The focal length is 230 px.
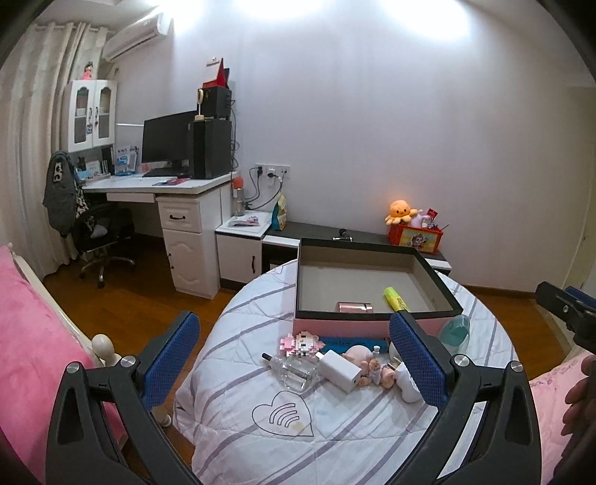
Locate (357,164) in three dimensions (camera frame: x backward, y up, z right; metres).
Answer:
(-1.380, 0.521, 0.422)

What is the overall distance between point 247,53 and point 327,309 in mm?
1696

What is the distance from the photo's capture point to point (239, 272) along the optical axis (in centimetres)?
143.0

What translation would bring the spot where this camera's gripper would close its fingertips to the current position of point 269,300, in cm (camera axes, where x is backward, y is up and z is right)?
(-25.7, -5.9, -3.9)

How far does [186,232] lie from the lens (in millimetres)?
1193

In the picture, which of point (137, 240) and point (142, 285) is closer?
point (142, 285)

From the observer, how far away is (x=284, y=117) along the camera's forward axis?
1.34m

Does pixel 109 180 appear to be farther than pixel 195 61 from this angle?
Yes

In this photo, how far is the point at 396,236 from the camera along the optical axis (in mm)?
1324

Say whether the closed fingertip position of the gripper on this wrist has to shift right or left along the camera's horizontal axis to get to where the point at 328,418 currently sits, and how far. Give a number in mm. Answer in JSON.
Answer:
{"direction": "right", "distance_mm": 40}

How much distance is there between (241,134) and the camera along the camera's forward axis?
56.33 inches

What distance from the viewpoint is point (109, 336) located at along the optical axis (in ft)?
3.11

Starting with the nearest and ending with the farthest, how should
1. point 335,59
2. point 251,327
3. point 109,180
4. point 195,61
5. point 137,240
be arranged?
point 251,327 → point 335,59 → point 195,61 → point 109,180 → point 137,240

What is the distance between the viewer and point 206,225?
122.1cm

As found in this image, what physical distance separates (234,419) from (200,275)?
1.23m

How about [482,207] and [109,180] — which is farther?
[109,180]

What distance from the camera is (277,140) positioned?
1.41 metres

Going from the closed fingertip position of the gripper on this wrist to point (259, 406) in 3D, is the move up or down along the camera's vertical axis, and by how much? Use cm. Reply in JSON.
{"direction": "down", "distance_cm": 14.6}

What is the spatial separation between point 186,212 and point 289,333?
104.5 cm

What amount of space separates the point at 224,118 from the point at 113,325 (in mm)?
1467

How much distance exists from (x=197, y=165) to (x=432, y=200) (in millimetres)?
1540

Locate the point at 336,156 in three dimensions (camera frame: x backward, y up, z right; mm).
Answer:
(-1385, 572, 285)

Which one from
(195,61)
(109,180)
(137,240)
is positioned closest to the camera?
(195,61)

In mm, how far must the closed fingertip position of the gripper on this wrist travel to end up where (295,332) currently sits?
196

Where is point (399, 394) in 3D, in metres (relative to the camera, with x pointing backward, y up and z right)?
(-0.224, -0.189, 0.136)

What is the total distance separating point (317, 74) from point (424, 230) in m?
1.21

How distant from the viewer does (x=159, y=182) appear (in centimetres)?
122.2
